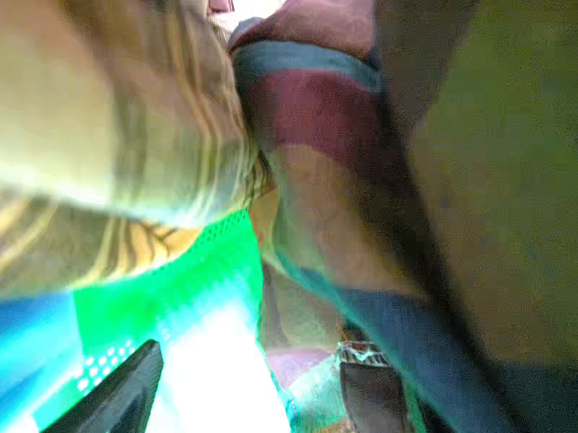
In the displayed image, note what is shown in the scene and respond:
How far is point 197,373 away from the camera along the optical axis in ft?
0.758

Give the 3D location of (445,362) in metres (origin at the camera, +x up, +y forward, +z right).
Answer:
(-0.035, 0.065, 0.040)

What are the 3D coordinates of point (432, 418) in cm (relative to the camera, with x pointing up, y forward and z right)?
(-6.0, 8.1, 4.6)

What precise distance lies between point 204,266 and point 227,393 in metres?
0.117

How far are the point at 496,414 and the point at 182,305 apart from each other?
0.247m

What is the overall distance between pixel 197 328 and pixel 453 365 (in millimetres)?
235

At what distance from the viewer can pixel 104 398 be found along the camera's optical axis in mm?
66

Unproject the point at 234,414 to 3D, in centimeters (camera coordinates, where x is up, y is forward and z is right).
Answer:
(-17.5, 23.0, -5.1)

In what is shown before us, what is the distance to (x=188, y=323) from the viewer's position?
0.243 meters

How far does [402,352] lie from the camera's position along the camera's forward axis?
0.069m

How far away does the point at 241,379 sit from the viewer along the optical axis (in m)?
0.241

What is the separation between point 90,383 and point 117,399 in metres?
0.186

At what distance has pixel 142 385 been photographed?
8.2 cm

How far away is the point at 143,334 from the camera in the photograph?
227 millimetres

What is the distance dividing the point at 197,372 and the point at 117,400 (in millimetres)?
187

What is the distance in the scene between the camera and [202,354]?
0.778 ft

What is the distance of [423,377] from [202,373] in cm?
22.8

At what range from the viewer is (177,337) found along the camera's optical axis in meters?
0.235
